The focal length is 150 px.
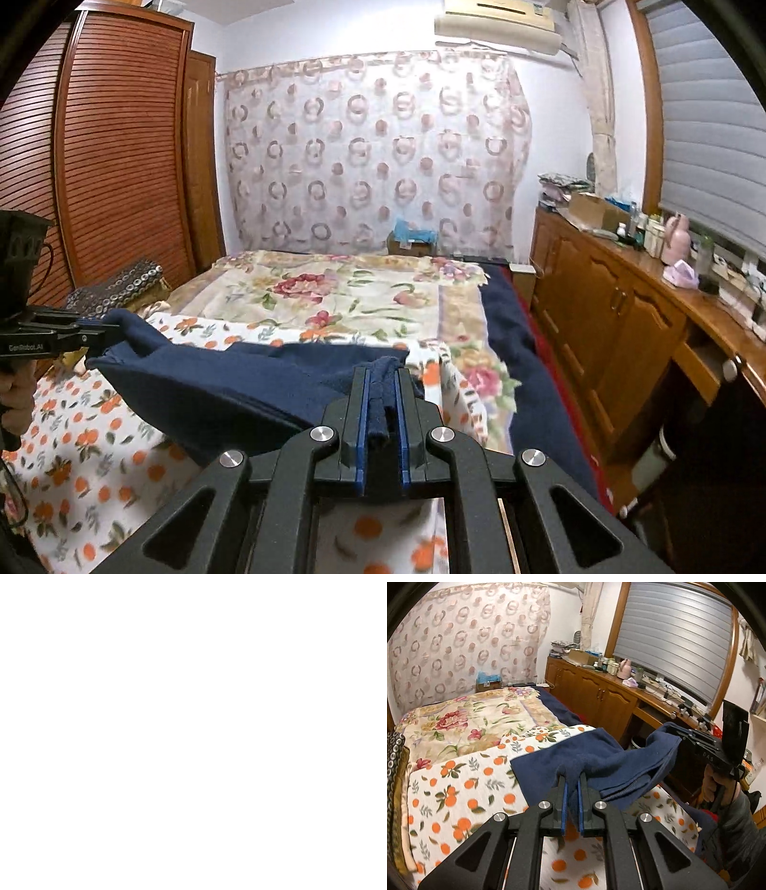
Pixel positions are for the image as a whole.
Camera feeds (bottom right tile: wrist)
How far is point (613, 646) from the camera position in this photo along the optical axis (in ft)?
4.943

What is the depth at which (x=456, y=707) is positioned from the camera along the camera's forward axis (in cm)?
80.8

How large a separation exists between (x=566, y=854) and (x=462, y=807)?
17.9cm

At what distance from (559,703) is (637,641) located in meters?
1.204

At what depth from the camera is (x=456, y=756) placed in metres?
0.513

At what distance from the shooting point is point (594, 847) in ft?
0.596

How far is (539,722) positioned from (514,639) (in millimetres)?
1363

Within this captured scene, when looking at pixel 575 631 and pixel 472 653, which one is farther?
pixel 575 631

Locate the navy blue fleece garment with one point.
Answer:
[600, 762]

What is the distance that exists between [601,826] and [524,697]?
117.2 cm

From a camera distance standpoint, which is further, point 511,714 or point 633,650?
point 633,650

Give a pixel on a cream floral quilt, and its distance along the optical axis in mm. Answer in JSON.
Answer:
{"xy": [470, 717], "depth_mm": 759}

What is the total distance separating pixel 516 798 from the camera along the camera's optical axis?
218 millimetres

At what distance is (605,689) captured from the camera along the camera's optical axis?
1.311 meters

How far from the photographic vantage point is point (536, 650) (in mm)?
1638

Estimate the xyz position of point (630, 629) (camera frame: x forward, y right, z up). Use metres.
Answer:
(1.259, 0.681, 1.347)

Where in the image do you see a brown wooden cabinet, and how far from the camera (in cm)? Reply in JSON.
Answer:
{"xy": [600, 695], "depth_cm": 137.7}

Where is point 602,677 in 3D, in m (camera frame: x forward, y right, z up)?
(1.299, 0.279, 0.637)

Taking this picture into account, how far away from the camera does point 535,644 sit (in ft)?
5.141

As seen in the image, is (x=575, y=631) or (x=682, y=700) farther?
(x=575, y=631)
